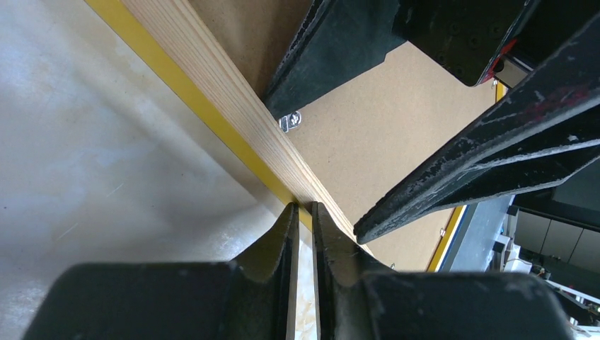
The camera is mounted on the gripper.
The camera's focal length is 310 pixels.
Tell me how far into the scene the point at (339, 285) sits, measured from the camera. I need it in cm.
Roughly 5.3 centimetres.
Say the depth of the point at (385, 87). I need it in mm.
Roughly 201 millimetres.
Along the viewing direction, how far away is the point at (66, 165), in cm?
Roughly 8.8 centimetres.
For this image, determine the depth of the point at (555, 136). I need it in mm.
Roughly 87 millimetres.
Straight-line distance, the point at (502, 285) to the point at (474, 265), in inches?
Roughly 30.2 inches.
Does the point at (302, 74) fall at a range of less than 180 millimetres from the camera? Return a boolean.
True
